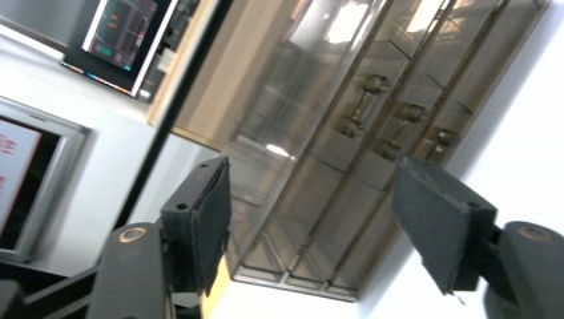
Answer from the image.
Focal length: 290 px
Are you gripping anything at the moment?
No, there is nothing between my gripper's fingers.
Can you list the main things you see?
Gripper fingers, a clear compartmented case, a lit screen, a grey-framed panel, a white surface
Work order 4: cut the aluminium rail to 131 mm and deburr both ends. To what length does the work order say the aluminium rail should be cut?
The aluminium rail should be cut to 131 mm.
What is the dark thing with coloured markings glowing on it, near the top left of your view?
It looks like a screen showing a dark display with coloured graphics.
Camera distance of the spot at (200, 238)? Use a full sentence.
The spot at (200, 238) has a depth from the camera of 7.1 centimetres.
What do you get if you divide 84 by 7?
Dividing 84 by 7 gives 12.
